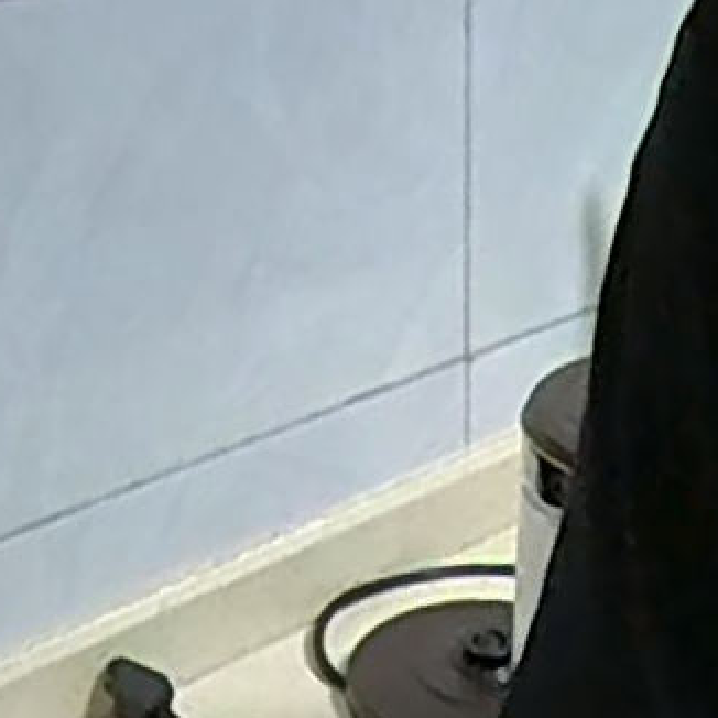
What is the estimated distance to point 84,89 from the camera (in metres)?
0.687

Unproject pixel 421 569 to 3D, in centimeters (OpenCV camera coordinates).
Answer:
(3.6, 12.0, 89.1)

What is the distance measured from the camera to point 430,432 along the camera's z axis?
89.8 cm

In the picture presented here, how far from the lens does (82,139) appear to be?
694 mm

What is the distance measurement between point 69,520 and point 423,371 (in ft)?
0.819

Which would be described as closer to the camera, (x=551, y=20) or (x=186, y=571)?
(x=186, y=571)

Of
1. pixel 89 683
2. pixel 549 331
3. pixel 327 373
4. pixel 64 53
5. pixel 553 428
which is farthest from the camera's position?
pixel 549 331

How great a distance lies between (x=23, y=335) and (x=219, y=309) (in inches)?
4.65

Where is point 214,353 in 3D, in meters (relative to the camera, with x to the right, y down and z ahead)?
(-0.073, -0.003, 0.780)

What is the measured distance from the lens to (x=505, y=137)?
888 millimetres

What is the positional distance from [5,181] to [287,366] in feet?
0.668

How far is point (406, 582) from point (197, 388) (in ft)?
0.592

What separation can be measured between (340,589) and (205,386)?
0.503 ft

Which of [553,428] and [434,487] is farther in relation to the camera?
[434,487]

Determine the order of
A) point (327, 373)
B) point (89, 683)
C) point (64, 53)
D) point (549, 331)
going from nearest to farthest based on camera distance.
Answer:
point (64, 53), point (89, 683), point (327, 373), point (549, 331)

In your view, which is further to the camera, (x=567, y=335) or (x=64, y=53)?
(x=567, y=335)

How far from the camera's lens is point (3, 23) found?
651 millimetres

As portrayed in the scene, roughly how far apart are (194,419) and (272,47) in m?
0.186

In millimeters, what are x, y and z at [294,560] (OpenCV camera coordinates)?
(-35, 109, 838)

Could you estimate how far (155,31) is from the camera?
0.705 meters

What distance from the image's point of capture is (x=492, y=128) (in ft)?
2.886

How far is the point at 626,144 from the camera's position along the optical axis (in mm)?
949

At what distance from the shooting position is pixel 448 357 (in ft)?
2.949
